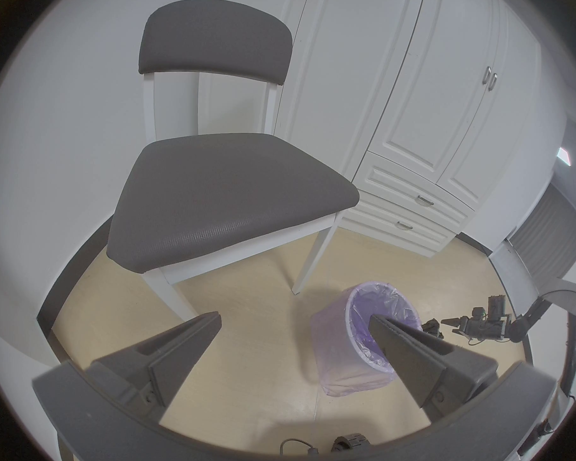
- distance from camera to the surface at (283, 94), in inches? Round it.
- 21 inches
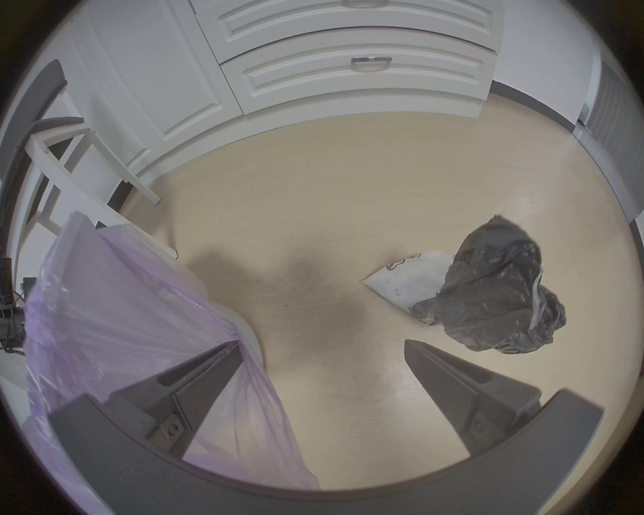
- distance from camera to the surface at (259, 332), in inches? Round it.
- 9 inches
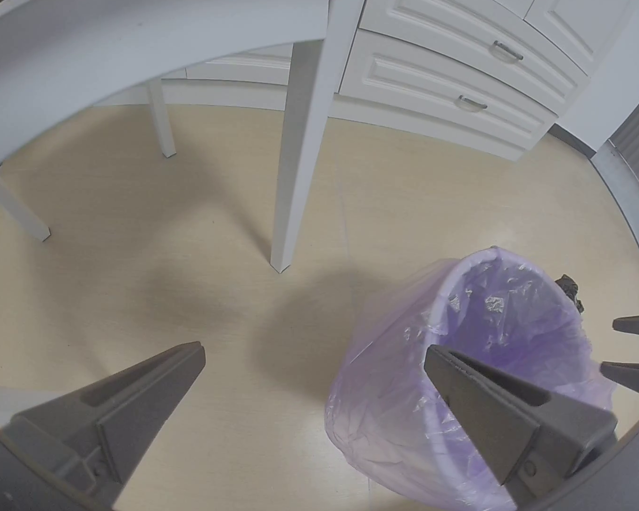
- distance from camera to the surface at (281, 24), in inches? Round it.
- 3 inches
